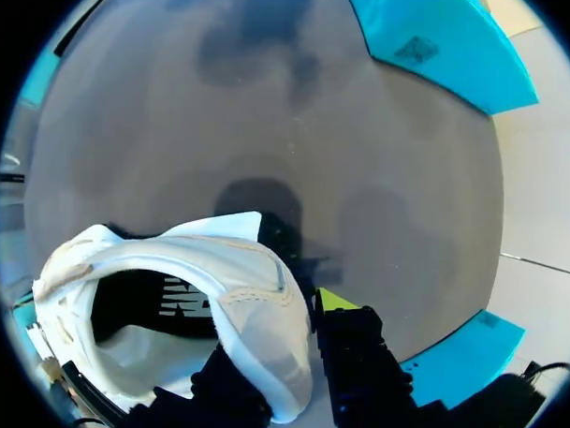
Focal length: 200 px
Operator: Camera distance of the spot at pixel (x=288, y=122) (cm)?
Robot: Approximately 15.1cm
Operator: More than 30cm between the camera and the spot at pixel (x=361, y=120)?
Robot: No
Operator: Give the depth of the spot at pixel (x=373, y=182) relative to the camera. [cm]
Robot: Approximately 16.4cm
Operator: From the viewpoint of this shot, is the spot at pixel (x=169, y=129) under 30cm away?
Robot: Yes
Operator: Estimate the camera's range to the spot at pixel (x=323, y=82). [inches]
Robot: Approximately 6.0in
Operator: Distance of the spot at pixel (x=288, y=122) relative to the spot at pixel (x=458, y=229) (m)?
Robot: Approximately 0.247m
